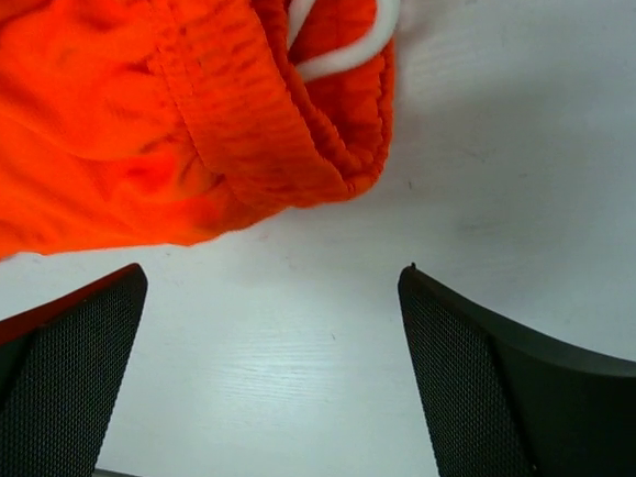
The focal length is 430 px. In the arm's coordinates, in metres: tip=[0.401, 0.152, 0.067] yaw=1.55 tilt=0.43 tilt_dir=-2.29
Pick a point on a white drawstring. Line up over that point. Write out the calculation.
White drawstring: at (386, 8)
Where the gripper would land: (316, 195)
Error right in the image ~ 0.023 m
Error up in the image ~ 0.080 m
Image right, in the arm's axes = (cos(yaw), sin(yaw)) = (cos(1.55), sin(1.55)) = (0.021, 1.000)
Image up, in the arm's axes = (-sin(yaw), cos(yaw)) = (-1.000, 0.021)
Move = error right * image right + error up * image up = 0.023 * (0.021, 1.000) + 0.080 * (-1.000, 0.021) = (-0.080, 0.025) m
Goal = tip + move = (0.401, 0.152) + (-0.080, 0.025) = (0.321, 0.177) m
Length of the move = sqrt((-0.080)**2 + 0.025**2) = 0.084 m
Already lined up (within 0.02 m)? 0.084 >= 0.02, so no
